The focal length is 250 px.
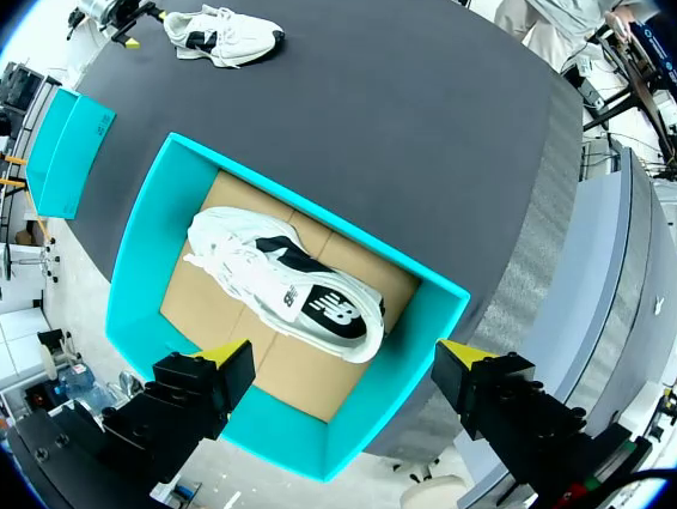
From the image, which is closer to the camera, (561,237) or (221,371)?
(221,371)

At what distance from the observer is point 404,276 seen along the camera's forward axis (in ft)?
1.151

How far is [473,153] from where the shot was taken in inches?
13.76

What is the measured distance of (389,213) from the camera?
357mm

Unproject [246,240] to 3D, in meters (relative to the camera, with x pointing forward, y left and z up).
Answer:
(0.287, 0.109, 0.017)

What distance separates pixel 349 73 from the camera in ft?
1.158

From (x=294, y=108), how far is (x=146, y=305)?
1.339 ft

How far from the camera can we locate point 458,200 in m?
0.352

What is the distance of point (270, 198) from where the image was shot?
1.164 feet

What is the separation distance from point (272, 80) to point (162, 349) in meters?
0.478

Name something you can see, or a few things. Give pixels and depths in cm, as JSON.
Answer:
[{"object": "boxed sneaker", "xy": [288, 285], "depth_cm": 26.4}]

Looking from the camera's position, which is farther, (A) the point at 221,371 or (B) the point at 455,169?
(B) the point at 455,169

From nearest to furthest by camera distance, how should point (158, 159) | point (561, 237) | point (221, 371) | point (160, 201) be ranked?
point (221, 371), point (158, 159), point (160, 201), point (561, 237)

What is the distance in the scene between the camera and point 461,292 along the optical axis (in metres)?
0.216

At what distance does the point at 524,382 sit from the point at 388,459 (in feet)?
1.532

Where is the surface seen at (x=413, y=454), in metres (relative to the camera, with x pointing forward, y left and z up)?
(0.367, -0.143, -0.395)

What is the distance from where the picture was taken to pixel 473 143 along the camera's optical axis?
34.9cm

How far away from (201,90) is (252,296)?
0.414 meters
